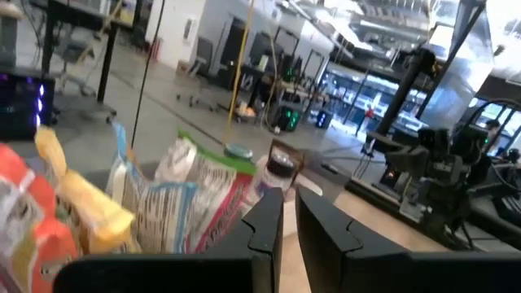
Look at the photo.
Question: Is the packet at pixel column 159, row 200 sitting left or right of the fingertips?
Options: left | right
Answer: left

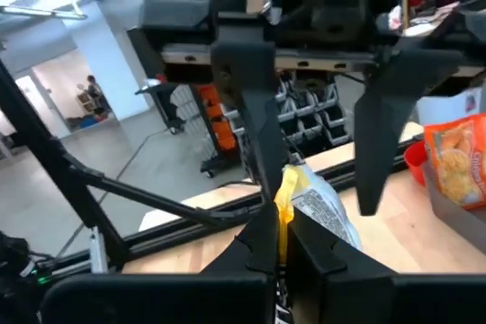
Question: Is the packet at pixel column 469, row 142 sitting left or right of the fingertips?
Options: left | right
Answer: right

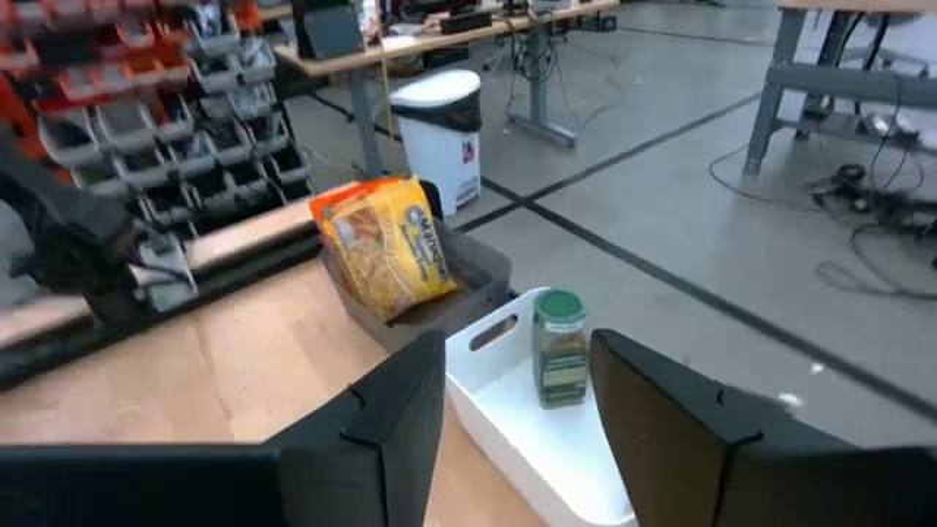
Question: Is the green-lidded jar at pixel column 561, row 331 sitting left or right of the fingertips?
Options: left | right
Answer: right

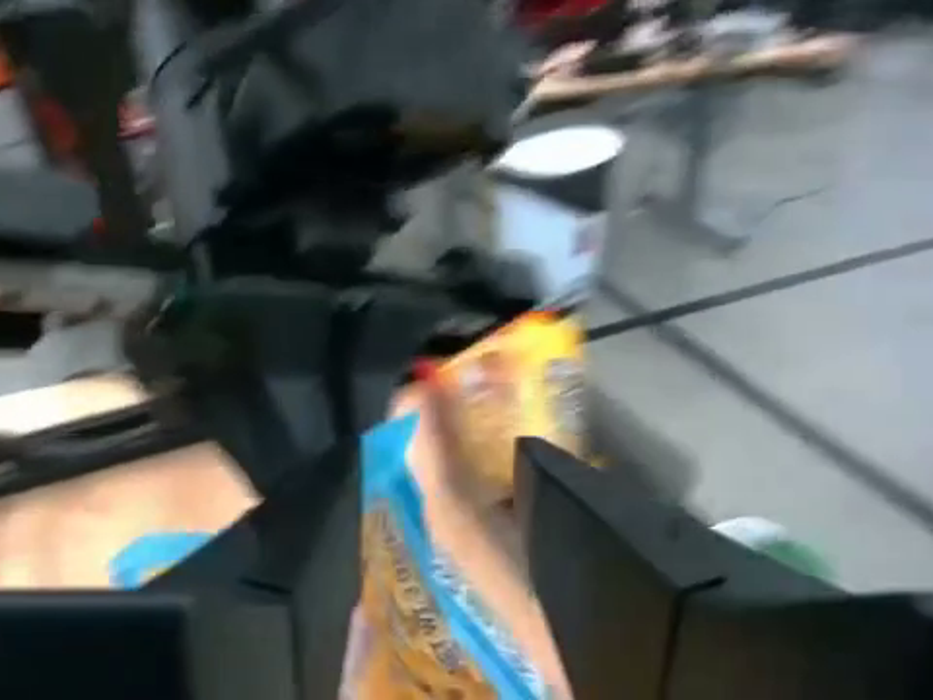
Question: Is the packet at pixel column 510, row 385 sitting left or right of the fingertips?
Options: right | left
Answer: right

